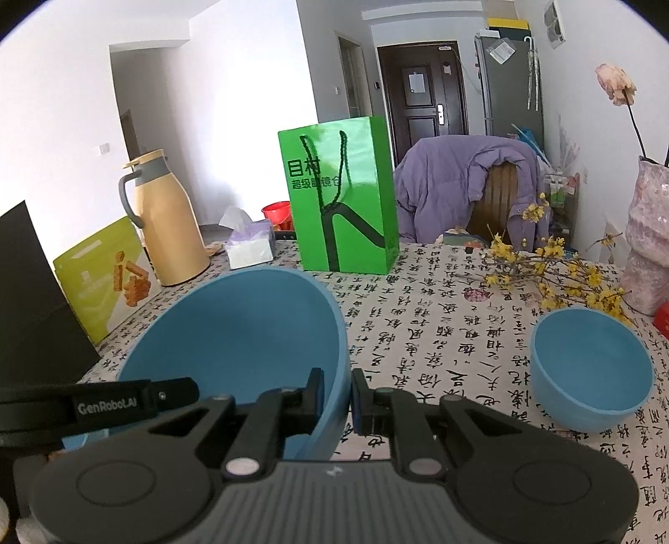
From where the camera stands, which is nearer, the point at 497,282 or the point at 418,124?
the point at 497,282

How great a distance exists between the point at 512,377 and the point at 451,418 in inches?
12.15

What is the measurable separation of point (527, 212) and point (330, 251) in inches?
14.58

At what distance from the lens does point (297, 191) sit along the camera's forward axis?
0.548 meters

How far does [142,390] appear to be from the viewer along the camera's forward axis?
0.453 ft

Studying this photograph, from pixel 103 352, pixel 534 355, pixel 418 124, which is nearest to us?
pixel 534 355

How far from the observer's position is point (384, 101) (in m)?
4.134

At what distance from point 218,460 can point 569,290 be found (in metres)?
0.565

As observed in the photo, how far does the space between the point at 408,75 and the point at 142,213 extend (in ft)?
15.848

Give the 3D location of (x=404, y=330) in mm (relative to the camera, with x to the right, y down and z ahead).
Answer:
(97, 40, 430)

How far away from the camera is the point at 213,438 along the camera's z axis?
70mm

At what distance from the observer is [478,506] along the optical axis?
0.042 metres

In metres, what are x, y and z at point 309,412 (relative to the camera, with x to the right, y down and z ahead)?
(-0.008, 0.034, 0.092)

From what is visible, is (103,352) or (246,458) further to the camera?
(103,352)

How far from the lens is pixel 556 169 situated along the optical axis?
1.703m

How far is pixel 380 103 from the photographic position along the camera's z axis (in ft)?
13.236

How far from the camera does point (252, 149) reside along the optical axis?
9.706ft

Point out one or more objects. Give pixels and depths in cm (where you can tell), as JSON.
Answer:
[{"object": "pink vase", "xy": [648, 243]}, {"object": "tan thermos", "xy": [166, 221], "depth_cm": 61.9}, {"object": "smaller blue bowl", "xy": [589, 368], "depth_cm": 27.3}, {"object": "tissue box", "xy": [249, 245], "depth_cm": 67.6}, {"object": "snack box", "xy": [104, 276], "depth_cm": 53.4}, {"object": "green paper bag", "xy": [340, 197], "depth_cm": 52.3}]
